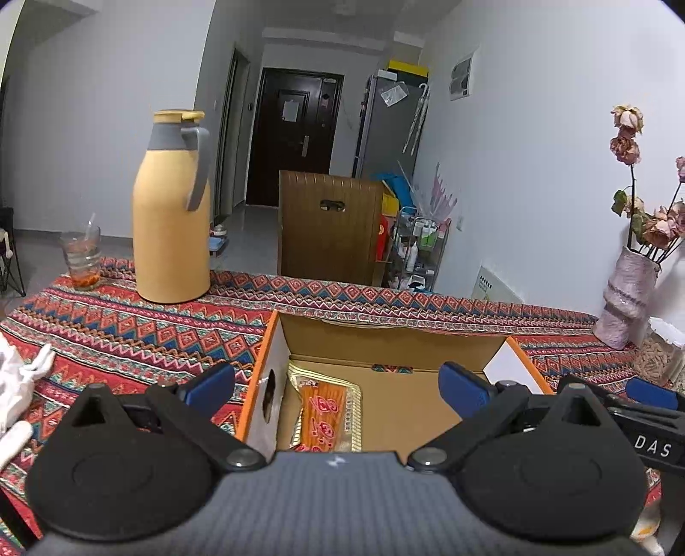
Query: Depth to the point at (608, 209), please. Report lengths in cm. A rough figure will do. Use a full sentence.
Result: The depth of the point at (608, 209) is 73 cm.
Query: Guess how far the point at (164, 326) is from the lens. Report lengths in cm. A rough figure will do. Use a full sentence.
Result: The point at (164, 326) sits 42 cm from the camera.
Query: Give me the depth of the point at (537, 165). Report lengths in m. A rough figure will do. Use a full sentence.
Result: In camera coordinates, the point at (537, 165) has a depth of 1.11 m.
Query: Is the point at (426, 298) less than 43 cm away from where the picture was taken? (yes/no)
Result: no
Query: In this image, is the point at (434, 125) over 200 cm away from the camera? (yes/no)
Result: yes
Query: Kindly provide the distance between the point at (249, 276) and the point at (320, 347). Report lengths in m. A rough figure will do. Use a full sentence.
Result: Going straight from the point at (249, 276) to the point at (320, 347) covers 0.27 m.
